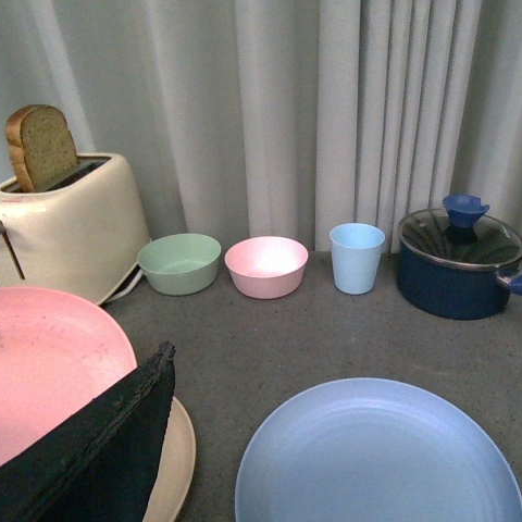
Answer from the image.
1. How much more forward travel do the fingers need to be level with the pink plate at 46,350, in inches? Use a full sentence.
Projected onto the approach axis, the distance from the fingertips to the pink plate at 46,350 comes to 7.1 in.
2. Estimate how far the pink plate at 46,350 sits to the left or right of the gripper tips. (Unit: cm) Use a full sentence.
To line the gripper up with the pink plate at 46,350, it needs to move 21.8 cm to the left.
